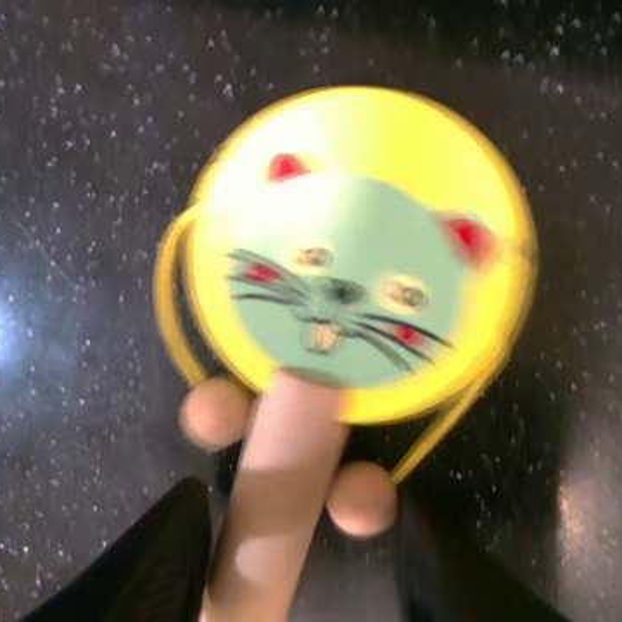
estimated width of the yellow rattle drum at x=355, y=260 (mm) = 58
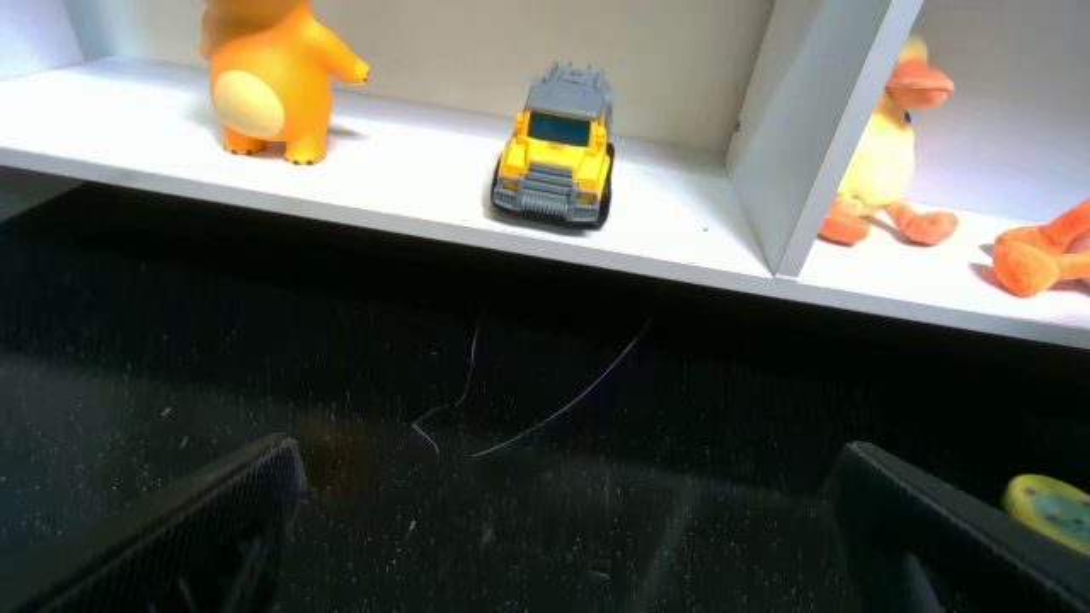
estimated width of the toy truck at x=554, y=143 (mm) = 53
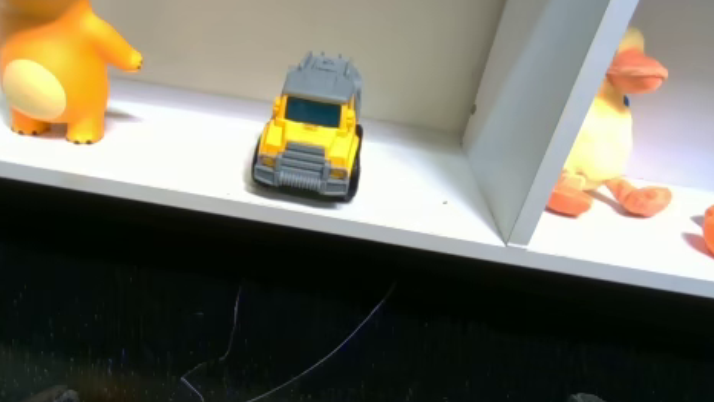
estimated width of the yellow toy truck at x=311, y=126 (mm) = 53
